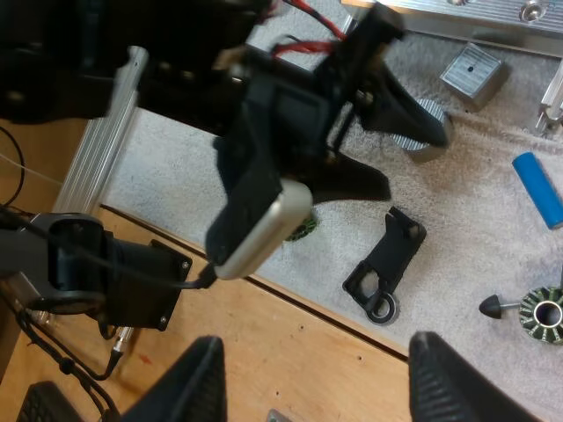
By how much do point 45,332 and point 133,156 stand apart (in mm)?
280

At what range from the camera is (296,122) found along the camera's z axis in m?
0.305

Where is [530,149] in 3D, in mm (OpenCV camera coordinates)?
(203, -59, 454)

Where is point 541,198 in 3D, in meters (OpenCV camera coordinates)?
(0.201, -0.017, 0.429)

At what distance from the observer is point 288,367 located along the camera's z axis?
0.537 m

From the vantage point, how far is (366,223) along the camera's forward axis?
0.525m

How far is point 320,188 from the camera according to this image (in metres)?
0.340

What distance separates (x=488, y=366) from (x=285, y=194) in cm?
26.7

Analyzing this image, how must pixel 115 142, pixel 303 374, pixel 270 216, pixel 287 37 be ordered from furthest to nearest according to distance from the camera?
pixel 115 142, pixel 287 37, pixel 303 374, pixel 270 216

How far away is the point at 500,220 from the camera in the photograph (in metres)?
0.455

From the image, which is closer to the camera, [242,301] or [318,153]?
[318,153]

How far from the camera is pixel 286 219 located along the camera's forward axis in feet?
0.905

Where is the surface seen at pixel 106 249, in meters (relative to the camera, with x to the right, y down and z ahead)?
(-0.196, 0.031, 0.579)

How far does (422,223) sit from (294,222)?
24.2cm

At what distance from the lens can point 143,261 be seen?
0.611 meters

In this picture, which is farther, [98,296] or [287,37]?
[287,37]

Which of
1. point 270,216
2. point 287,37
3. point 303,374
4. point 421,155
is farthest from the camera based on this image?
point 287,37

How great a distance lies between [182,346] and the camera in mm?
624

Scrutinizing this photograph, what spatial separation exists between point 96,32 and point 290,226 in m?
0.131

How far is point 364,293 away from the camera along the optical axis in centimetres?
50.5

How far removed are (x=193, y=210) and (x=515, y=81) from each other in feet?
1.258

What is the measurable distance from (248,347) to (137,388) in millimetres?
175

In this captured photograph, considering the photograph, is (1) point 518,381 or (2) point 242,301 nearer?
(1) point 518,381
